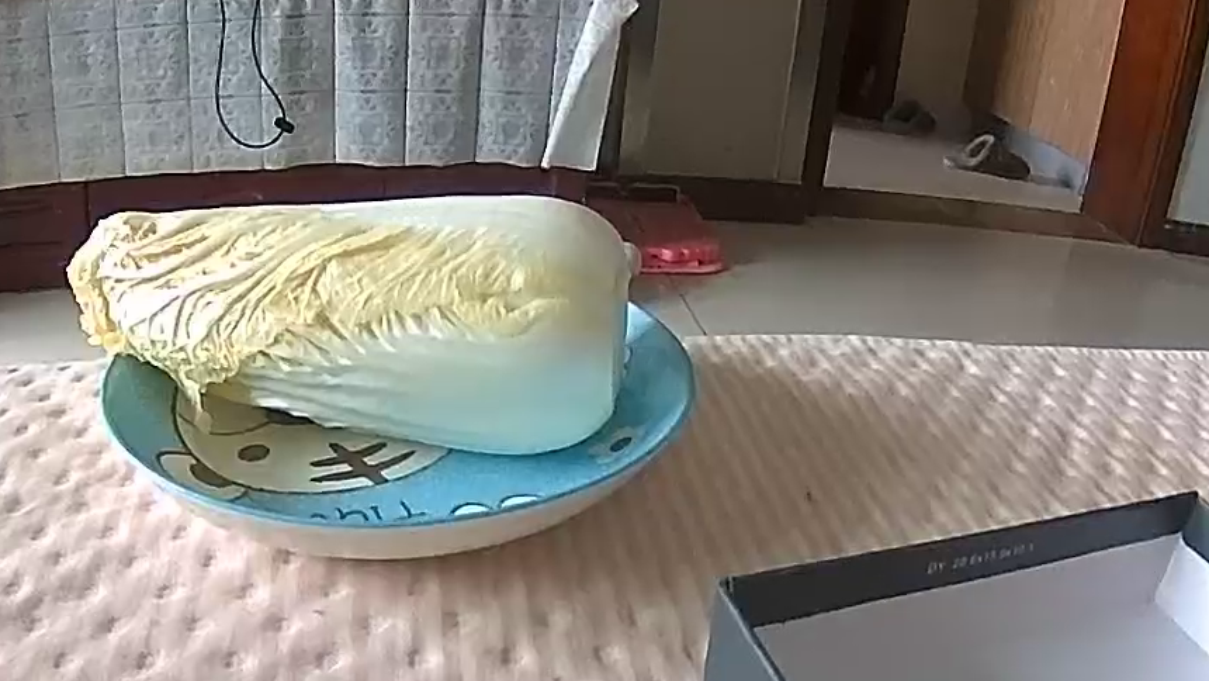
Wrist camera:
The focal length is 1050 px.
Is the napa cabbage less than 200 mm wide? Write 1 for yes and 0 for no. Answer: 1
what sideways direction should the shallow grey box at pixel (918, 584) move in to be centred in the image horizontally? Answer: left
Starting at the shallow grey box at pixel (918, 584) in the picture, would you move down or up to reach the napa cabbage? Answer: up
which way does the shallow grey box at pixel (918, 584) need to move to get to the napa cabbage? left or right? Answer: left
